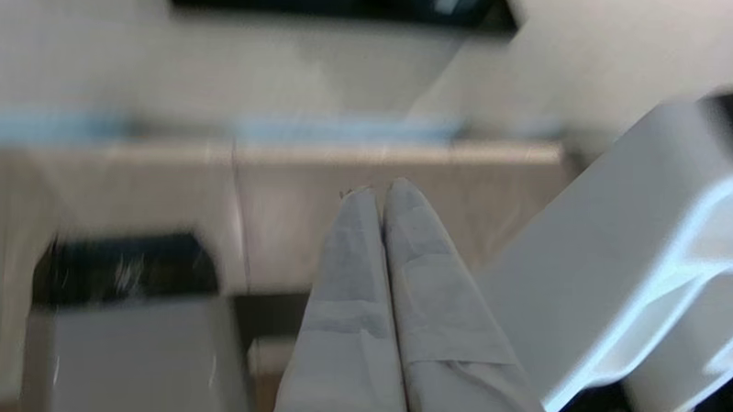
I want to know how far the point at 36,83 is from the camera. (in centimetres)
Maybe 45.0 centimetres.
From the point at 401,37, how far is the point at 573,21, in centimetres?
Close to 22.2 centimetres.
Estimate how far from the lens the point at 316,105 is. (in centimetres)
52.3 centimetres.
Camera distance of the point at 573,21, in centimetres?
Around 69.2 centimetres.
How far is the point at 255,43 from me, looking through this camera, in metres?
I'd estimate 0.535 metres.
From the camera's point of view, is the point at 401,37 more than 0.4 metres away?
Yep
